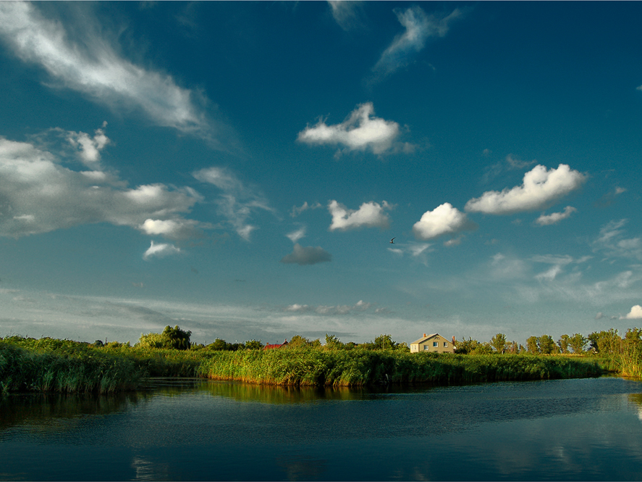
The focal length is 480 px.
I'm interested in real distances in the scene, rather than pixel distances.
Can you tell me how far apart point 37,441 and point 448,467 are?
45.1 feet

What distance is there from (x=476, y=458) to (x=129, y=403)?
19935 mm

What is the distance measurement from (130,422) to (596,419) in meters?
21.4

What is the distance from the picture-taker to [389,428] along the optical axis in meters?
20.1

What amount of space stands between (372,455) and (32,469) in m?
9.72

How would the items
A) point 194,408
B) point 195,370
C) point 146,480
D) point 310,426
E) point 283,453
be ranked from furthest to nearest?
point 195,370, point 194,408, point 310,426, point 283,453, point 146,480

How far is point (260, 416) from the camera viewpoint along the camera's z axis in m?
22.7

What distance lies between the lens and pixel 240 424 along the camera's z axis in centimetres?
2045

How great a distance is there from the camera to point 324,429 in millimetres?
19527

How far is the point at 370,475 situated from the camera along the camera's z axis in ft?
42.8

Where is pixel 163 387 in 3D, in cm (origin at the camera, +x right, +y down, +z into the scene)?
(-1250, 1169, 3856)

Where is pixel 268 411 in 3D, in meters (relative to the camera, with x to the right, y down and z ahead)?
(-2.64, 8.67, 24.43)

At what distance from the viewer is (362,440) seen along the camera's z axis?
57.5ft

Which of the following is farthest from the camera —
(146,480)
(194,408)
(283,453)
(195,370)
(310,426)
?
(195,370)

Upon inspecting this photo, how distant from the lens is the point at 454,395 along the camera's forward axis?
111ft

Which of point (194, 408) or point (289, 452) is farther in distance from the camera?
point (194, 408)

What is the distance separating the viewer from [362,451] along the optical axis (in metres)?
15.8

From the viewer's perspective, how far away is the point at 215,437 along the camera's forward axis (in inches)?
698

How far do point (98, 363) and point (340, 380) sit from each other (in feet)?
58.9

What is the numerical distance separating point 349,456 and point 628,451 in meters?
9.59

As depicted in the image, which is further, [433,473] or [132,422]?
[132,422]

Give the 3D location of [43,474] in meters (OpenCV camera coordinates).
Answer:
(-7.30, 6.15, 12.83)

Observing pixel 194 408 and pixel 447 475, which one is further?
pixel 194 408
